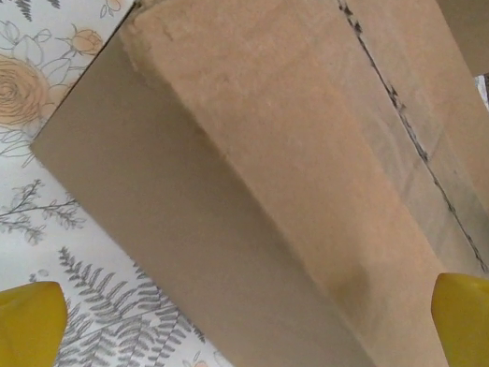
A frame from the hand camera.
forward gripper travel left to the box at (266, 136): 1.3 cm
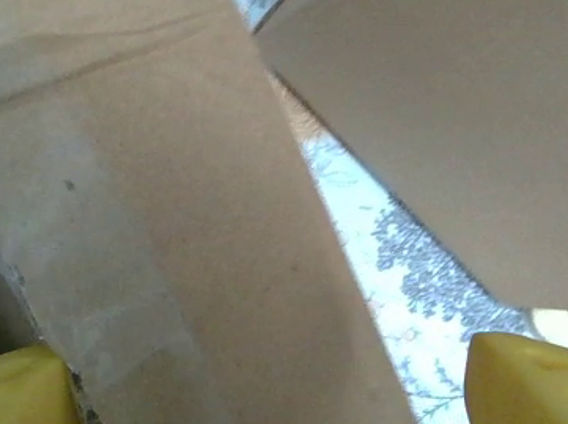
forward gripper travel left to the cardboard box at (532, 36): 13.6 cm
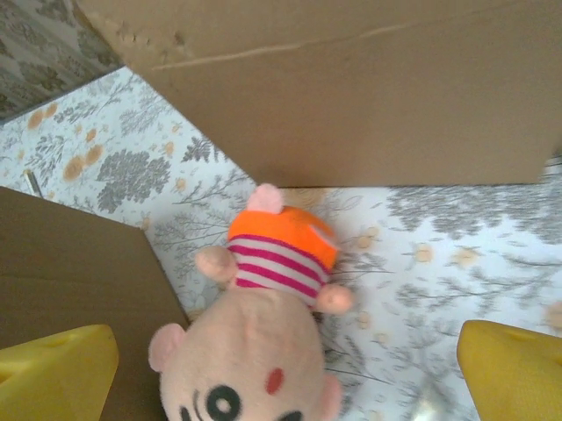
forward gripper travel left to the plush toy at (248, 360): 7.6 cm
